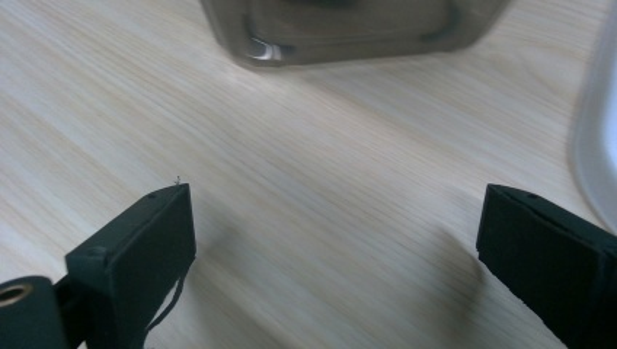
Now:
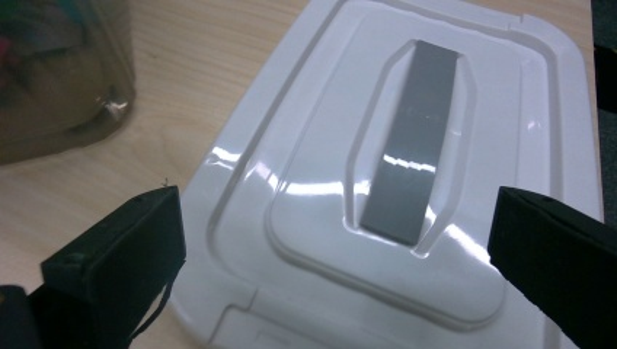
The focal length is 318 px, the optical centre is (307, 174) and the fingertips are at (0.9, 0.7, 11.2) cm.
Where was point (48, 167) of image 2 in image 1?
[410, 68]
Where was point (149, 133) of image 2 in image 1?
[503, 50]
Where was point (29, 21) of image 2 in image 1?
out of view
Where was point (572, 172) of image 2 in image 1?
out of view
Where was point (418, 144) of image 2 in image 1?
out of view
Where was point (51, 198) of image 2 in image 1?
[425, 98]
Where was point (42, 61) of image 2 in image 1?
out of view
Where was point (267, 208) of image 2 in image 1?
out of view
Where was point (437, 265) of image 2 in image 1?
out of view
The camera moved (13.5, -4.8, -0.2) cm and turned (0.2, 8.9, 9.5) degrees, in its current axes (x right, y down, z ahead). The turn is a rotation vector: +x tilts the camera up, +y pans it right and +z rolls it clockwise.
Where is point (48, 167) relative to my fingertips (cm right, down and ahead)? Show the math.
Same point in image 1: (410, 68)
Lens distortion: small
Corrected for the turn = (410, 68) rotated by (-0.2, -8.9, -9.5) degrees = (340, 62)
Shift in x = 340 - 48 = 292 px
Pixels from centre = 340 - 307 = 33 px
Depth = (focal length · move right - pixels from centre · move ahead) / shift = (318 · 13.5 - 33 · (-0.2)) / 292 = (4293 - (-6.6)) / 292 = 4299.6 / 292 = 14.7 cm
Right of the camera = (x - centre x) · depth / focal length = (48 - 307) · 14.7 / 318 = -12.0 cm
Down from the camera = (y - centre y) · depth / focal length = (167 - 174) · 14.7 / 318 = -0.3 cm
From the fingertips = (right, down, depth) - fingertips = (-12.0, -0.3, 14.7) - (0.9, 0.7, 11.2) = (-12.9, -1.0, 3.5) cm
If I closed now, would that point be between the fingertips? no
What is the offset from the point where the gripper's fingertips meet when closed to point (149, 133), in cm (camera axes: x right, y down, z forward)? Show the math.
Same point in image 1: (503, 50)
Lens distortion: small
Corrected for the turn = (503, 50) rotated by (-0.2, -8.9, -9.5) degrees = (420, 36)
Shift in x = 420 - 149 = 271 px
Pixels from centre = 420 - 307 = 113 px
Depth = (focal length · move right - pixels from centre · move ahead) / shift = (318 · 13.5 - 113 · (-0.2)) / 271 = (4293 - (-22.6)) / 271 = 4315.6 / 271 = 15.9 cm
Right of the camera = (x - centre x) · depth / focal length = (149 - 307) · 15.9 / 318 = -7.9 cm
Down from the camera = (y - centre y) · depth / focal length = (133 - 174) · 15.9 / 318 = -2.0 cm
From the fingertips = (right, down, depth) - fingertips = (-7.9, -2.0, 15.9) - (0.9, 0.7, 11.2) = (-8.8, -2.7, 4.7) cm
If I closed now, would that point be between the fingertips? no
